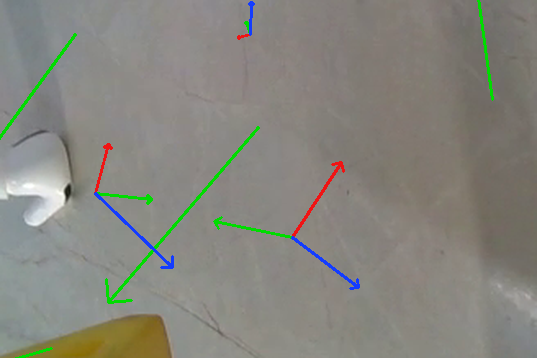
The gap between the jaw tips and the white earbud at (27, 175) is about 4 inches.
